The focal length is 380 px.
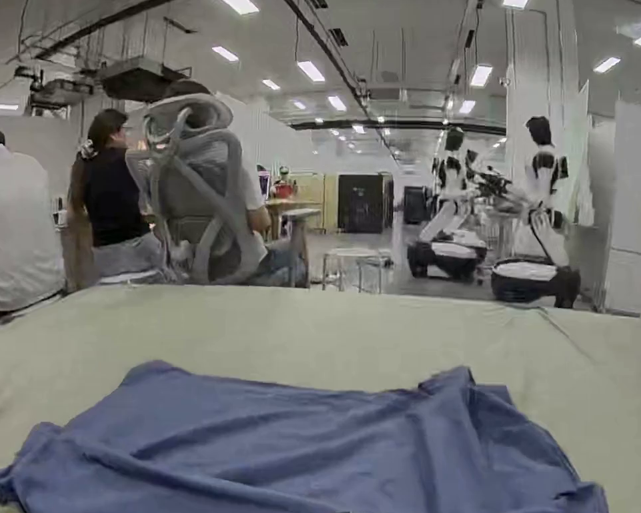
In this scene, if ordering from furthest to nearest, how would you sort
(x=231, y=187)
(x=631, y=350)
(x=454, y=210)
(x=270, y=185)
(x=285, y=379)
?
(x=454, y=210) > (x=270, y=185) > (x=231, y=187) > (x=631, y=350) > (x=285, y=379)

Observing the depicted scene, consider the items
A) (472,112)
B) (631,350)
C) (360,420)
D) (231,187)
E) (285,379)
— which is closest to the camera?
(360,420)

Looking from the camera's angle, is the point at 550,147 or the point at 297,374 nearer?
the point at 297,374

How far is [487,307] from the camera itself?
3.136 ft

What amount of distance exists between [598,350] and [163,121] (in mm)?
1418

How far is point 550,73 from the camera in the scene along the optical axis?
4770mm

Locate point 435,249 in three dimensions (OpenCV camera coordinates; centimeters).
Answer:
(111.8, -9.7, 362.5)

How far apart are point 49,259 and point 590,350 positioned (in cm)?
179.7

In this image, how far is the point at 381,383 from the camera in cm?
53.1

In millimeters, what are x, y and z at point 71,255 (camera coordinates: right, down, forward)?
(-1757, -102, 2371)

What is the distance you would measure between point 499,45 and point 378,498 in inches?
288.58

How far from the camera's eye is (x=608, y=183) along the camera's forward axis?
8.271ft

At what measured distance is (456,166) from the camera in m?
3.50

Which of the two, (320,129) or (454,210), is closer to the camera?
(454,210)

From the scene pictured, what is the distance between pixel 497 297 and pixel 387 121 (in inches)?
229.66

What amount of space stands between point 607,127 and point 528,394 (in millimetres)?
3216

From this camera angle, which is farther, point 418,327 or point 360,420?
point 418,327

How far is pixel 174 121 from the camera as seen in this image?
121.3 cm

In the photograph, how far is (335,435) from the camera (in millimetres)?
392

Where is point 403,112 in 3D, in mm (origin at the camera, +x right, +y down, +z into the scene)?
(1665, -3111, 7697)

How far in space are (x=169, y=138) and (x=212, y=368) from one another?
907 mm

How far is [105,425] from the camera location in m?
0.41

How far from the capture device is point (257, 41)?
22.259ft
